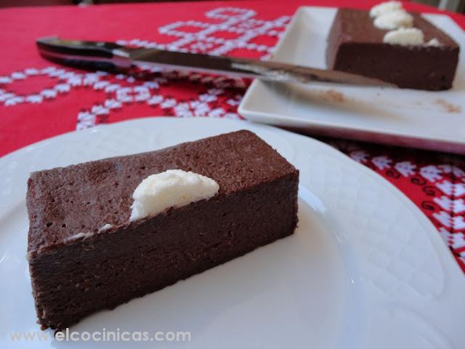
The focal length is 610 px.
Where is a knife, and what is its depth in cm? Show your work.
Position in the image: (187, 62)
Edges: (39, 48), (394, 86)
Size in pixels = sqrt((394 - 39)^2 + (86 - 48)^2) = 357 px
True size ≈ 28.9 cm
Distance = focal length * true size / size in pixels = 610 * 28.9 / 357 = 49.4 cm
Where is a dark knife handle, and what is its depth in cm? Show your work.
Position in the image: (84, 52)
Edges: (37, 46), (128, 57)
Size in pixels = sqrt((128 - 37)^2 + (57 - 46)^2) = 92 px
True size ≈ 8.0 cm
Distance = focal length * true size / size in pixels = 610 * 8.0 / 92 = 53.0 cm
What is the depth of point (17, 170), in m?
0.368
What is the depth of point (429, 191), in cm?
38.2
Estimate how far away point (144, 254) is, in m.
0.313
